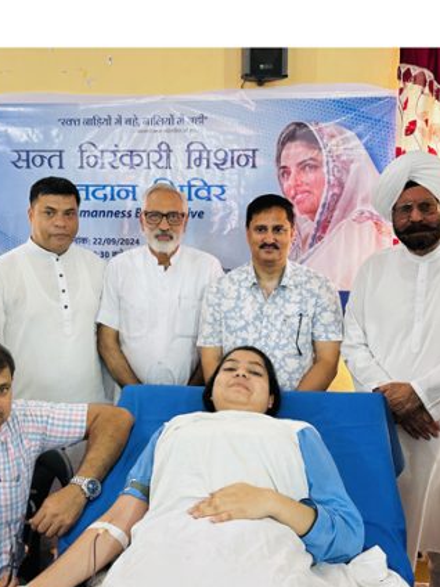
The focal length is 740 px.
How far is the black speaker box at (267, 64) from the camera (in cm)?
402.0
